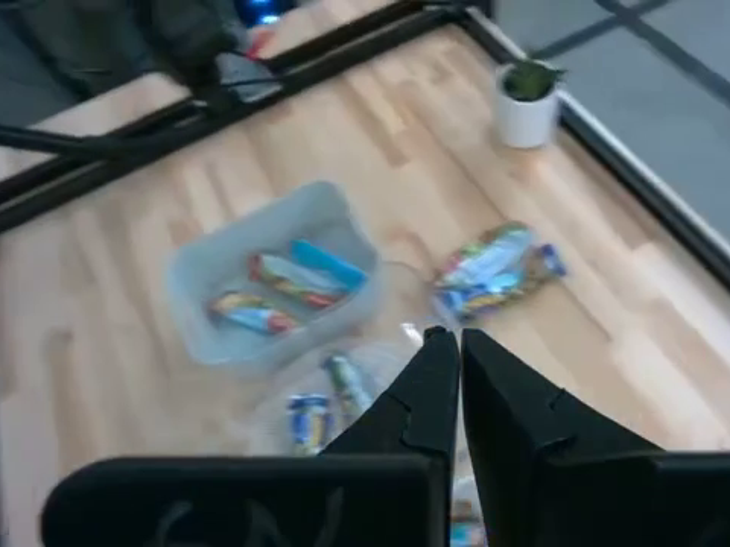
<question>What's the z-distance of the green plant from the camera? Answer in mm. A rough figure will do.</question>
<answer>~554mm</answer>
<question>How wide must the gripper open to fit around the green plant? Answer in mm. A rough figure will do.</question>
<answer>~54mm</answer>
